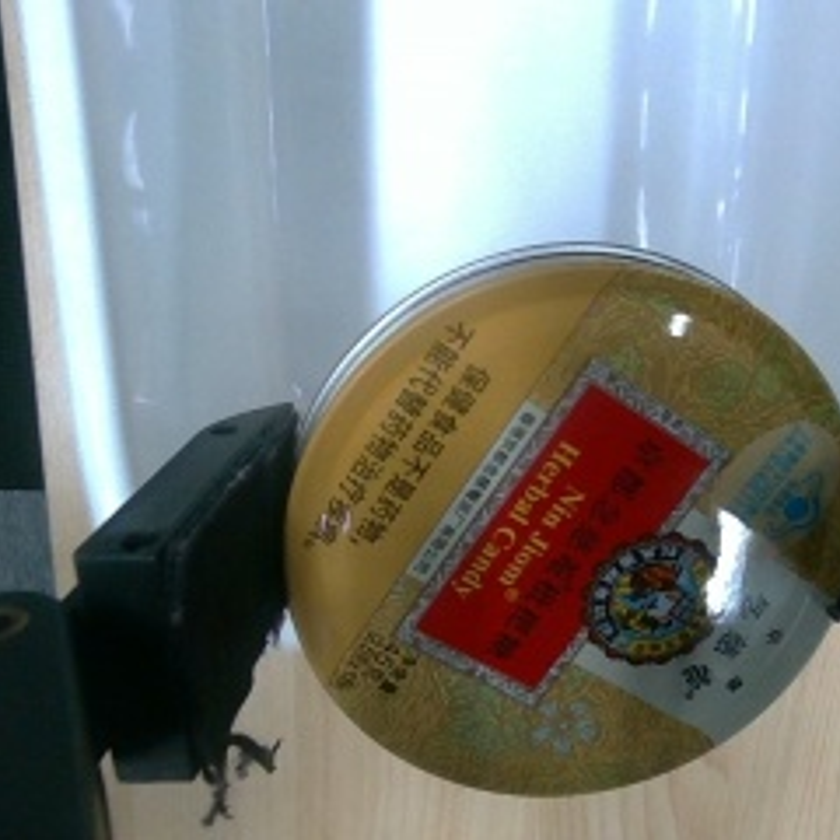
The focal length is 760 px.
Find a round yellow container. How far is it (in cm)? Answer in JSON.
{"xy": [575, 498], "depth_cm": 8.4}
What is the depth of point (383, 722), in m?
0.09
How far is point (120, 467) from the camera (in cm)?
25.2
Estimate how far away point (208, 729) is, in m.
0.07
